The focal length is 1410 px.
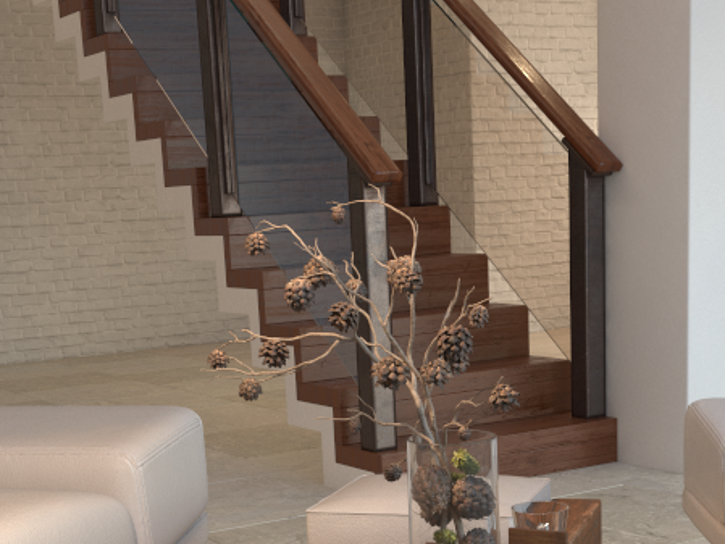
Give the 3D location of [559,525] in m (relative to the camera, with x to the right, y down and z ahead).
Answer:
(0.31, 0.39, 2.16)

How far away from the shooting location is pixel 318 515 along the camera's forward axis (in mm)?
2610

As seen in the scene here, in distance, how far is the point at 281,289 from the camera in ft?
16.9

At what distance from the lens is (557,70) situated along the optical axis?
9.86m

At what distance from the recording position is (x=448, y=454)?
1759 mm

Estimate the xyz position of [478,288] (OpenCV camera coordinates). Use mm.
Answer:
(456, 69, 5622)

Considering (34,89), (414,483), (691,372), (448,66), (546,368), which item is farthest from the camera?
(34,89)

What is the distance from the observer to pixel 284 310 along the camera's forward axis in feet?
17.0

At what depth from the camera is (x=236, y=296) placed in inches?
209

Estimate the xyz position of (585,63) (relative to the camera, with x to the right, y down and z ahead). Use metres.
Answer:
(1.51, -1.37, 9.98)

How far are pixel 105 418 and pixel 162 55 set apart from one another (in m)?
2.88

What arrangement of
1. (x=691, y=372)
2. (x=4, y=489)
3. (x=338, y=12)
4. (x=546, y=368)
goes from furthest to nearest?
(x=338, y=12) → (x=546, y=368) → (x=691, y=372) → (x=4, y=489)

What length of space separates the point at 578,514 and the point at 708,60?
243 centimetres

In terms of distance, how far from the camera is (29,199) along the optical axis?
956 centimetres

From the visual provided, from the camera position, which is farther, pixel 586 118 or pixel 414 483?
pixel 586 118

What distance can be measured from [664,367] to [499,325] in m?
0.76

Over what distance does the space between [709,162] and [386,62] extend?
5.77 ft

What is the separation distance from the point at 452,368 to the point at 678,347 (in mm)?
2965

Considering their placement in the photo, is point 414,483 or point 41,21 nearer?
point 414,483

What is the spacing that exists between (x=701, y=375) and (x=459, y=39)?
66.1 inches

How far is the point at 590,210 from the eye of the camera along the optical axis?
5001mm

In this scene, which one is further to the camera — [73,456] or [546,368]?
[546,368]

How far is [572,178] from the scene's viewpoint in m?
5.04
